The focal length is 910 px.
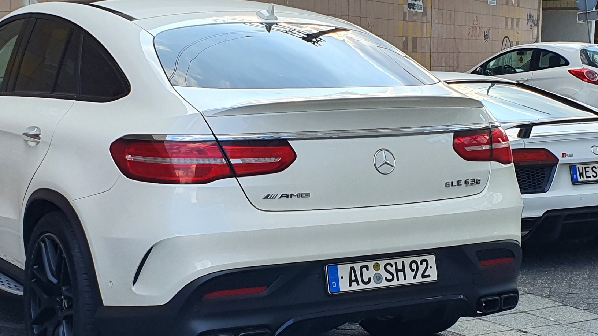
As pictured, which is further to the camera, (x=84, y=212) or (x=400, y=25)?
(x=400, y=25)

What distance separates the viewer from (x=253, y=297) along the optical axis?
3.17 metres

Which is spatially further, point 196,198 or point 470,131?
point 470,131

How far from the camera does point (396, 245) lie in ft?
11.1

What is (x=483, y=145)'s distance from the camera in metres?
3.73

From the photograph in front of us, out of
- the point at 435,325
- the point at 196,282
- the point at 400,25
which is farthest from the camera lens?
the point at 400,25

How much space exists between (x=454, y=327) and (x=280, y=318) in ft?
5.84

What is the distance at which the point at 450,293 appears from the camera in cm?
350

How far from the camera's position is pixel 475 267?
3.57 metres

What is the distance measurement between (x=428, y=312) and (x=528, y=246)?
11.8 feet

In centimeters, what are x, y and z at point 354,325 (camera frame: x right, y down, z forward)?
(29, 82, 470)

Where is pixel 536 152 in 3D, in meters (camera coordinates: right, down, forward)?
(1.58, -0.10, 6.06)

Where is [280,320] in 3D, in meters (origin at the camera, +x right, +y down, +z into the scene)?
(-0.07, 0.54, 3.20)

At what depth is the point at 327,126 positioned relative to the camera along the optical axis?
11.0ft

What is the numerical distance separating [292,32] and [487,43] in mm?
19452

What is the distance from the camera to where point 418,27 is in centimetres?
1887

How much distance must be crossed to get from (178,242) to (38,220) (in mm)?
1040

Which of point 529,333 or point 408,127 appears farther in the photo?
point 529,333

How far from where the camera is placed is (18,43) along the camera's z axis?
458cm

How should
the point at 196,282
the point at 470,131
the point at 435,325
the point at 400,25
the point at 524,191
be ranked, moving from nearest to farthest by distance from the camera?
1. the point at 196,282
2. the point at 470,131
3. the point at 435,325
4. the point at 524,191
5. the point at 400,25

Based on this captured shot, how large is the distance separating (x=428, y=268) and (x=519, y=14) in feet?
74.1

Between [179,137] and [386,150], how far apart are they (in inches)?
31.4

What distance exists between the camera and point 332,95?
3.43 m
